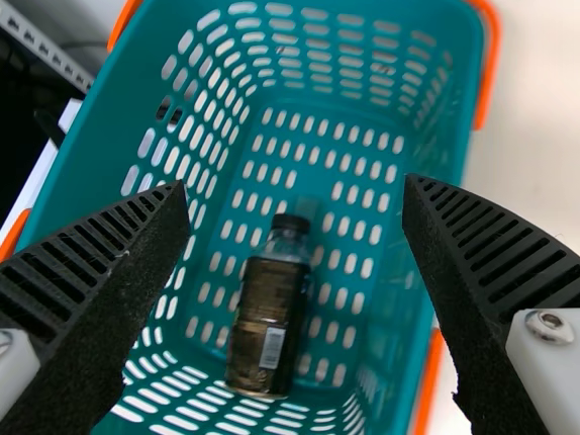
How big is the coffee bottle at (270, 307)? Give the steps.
Physical size ≈ 16.6 cm
Edge pixels: (253, 396), (289, 215)
Size in pixels = √((289 − 253)² + (396 − 215)²) = 185 px
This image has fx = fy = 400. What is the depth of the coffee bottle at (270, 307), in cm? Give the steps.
Depth = focal length × physical size ÷ size in pixels = 400 × 16.6 ÷ 185 = 35.9 cm
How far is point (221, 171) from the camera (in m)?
0.455
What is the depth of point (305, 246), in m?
0.402
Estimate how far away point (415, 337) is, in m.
0.204
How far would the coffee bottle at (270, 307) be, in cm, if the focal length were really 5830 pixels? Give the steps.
Depth = focal length × physical size ÷ size in pixels = 5830 × 16.6 ÷ 185 = 523.1 cm
